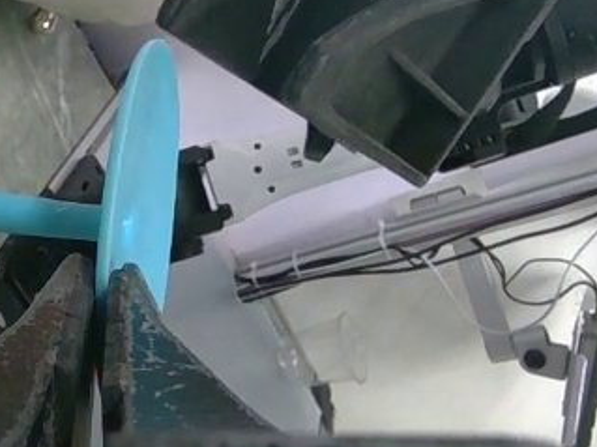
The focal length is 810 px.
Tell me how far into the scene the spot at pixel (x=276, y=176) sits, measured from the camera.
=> 62 centimeters
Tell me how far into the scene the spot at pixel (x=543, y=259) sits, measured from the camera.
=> 99 centimeters
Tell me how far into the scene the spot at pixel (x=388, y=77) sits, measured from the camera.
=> 21 centimeters
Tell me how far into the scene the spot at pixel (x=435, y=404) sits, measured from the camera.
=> 114 centimeters
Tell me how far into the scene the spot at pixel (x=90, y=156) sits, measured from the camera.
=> 75 centimeters
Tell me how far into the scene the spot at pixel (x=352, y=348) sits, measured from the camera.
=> 110 centimeters
